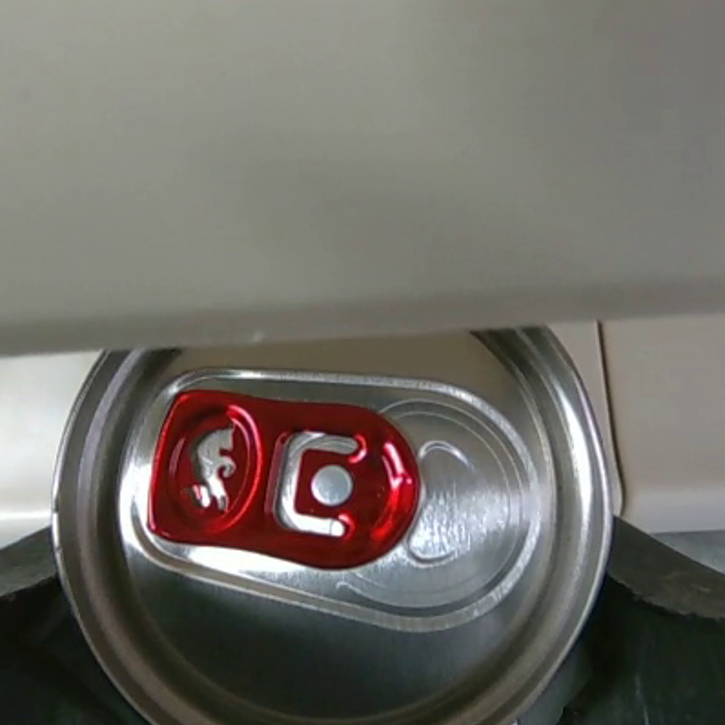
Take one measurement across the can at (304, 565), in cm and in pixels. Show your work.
Physical span ~ 5.7 cm
Opposite edges: (63, 579), (607, 548)
Span in pixels = sqrt((607 - 63)**2 + (579 - 548)**2) = 545 px
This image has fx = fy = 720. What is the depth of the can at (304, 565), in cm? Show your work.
Distance from the camera = focal length * physical span / span in pixels = 720 * 5.7 / 545 = 7.5 cm
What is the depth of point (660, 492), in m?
0.216
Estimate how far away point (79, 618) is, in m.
0.074
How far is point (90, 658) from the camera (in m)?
0.077
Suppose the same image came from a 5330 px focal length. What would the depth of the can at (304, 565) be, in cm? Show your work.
Distance from the camera = focal length * physical span / span in pixels = 5330 * 5.7 / 545 = 55.7 cm
